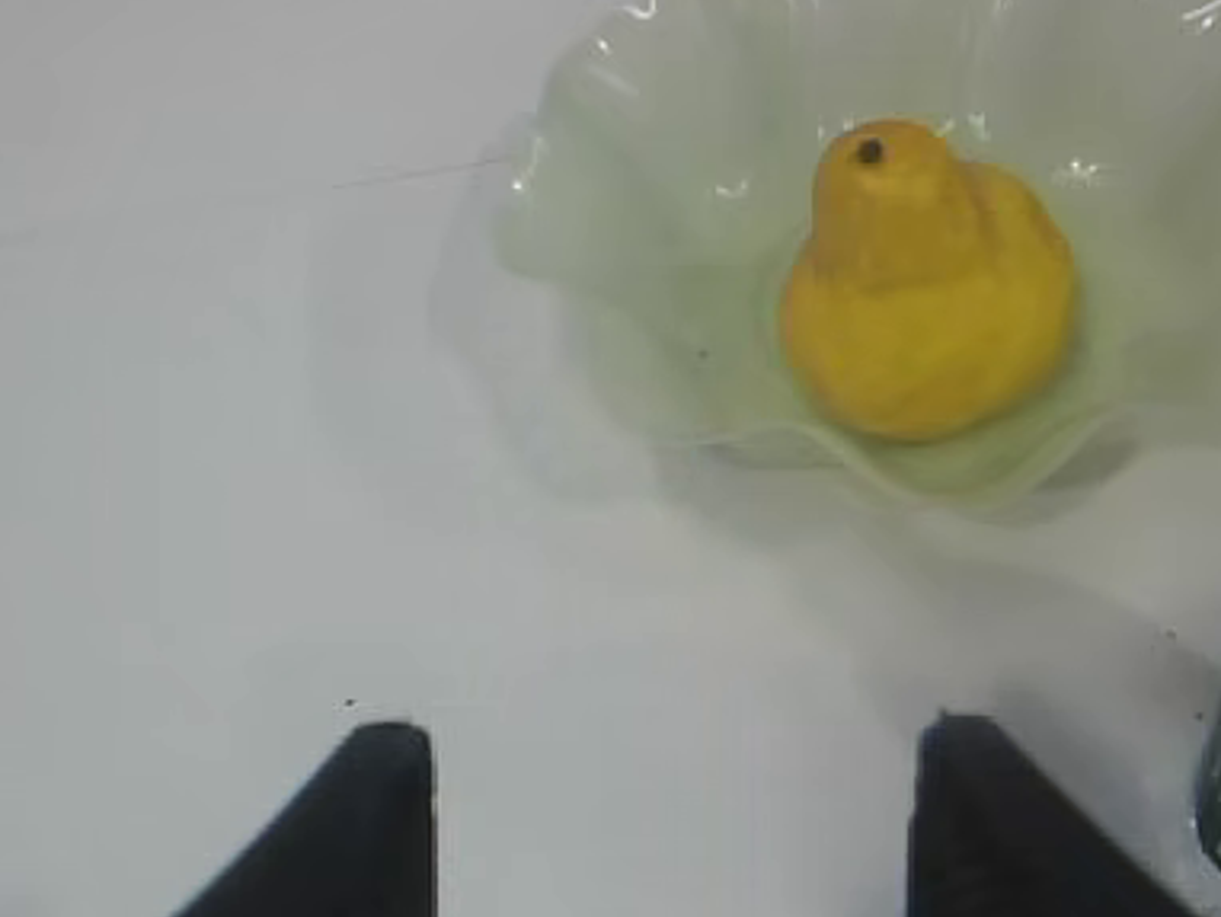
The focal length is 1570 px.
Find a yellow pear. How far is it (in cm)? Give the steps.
Position in the image: (928, 301)
Opposite edges: (894, 438), (968, 163)
Size in the image = √((968 - 894)² + (438 - 163)²) = 285 px
Physical size ≈ 6.8 cm
Depth = focal length · physical size / size in the image = 1570 · 6.8 / 285 = 37.5 cm
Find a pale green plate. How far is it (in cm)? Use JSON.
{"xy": [1184, 132], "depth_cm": 43.8}
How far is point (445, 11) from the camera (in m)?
0.554
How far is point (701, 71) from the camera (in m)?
0.460
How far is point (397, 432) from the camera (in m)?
0.431
